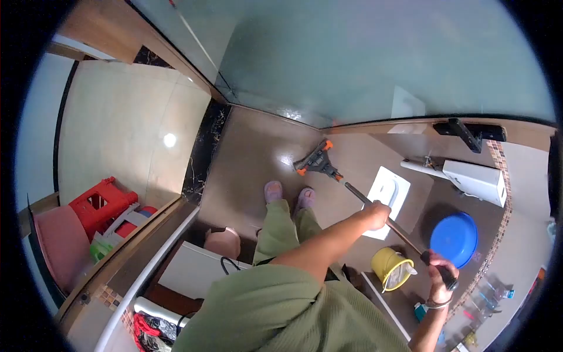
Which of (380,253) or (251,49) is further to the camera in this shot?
(380,253)

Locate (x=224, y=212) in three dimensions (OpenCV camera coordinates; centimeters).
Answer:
(-44.2, 24.4, 116.6)

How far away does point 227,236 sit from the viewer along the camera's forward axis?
1173 mm

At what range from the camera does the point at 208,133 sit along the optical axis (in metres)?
1.042

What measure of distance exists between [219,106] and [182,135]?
323mm

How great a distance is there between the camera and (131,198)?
1030 mm

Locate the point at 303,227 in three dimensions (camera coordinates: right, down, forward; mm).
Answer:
(78, 280, 972)

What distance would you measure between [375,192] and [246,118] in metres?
1.152

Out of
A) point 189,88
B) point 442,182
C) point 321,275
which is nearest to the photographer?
point 321,275

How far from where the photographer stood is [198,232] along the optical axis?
109.8 cm

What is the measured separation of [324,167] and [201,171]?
790mm

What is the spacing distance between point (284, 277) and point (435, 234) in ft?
4.913

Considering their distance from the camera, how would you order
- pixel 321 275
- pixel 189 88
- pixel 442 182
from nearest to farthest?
1. pixel 321 275
2. pixel 189 88
3. pixel 442 182

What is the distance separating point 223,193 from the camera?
1.146 metres

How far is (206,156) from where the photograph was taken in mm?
1082

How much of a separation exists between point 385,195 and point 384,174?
0.213m

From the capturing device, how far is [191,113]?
99.8 centimetres

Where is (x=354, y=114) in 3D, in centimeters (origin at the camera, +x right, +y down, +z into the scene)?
(45.3, -43.6, 114.6)

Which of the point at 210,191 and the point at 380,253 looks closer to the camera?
the point at 210,191

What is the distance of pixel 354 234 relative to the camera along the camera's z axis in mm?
349

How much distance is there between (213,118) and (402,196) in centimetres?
165.8

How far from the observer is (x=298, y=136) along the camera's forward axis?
1.136 metres

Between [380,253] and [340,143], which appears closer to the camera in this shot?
[340,143]
